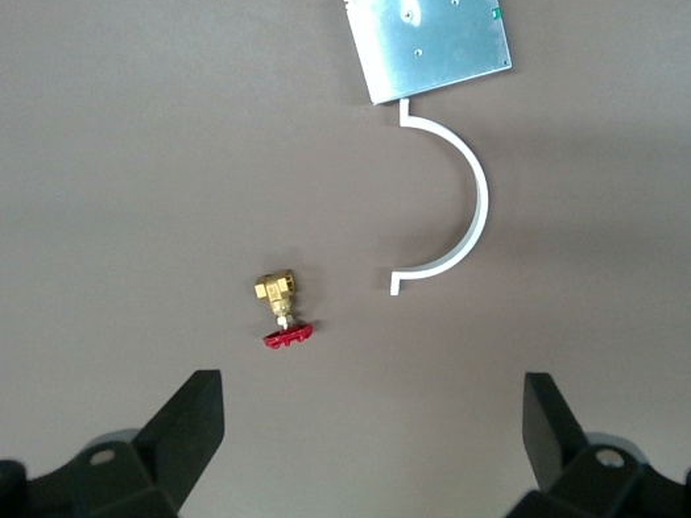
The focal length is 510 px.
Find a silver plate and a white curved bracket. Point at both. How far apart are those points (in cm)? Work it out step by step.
Silver plate: at (429, 27), depth ≈ 44.9 cm
White curved bracket: at (449, 260), depth ≈ 51.5 cm
Gap in the image plane ≈ 21.3 cm
Depth gap = 51.5 − 44.9 = 6.6 cm
Total distance = √(gap in the image plane² + depth gap²) = √(21.3² + 6.6²) = 22.3 cm
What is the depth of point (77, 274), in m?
0.545
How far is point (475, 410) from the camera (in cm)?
58.2
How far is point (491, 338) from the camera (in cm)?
56.1
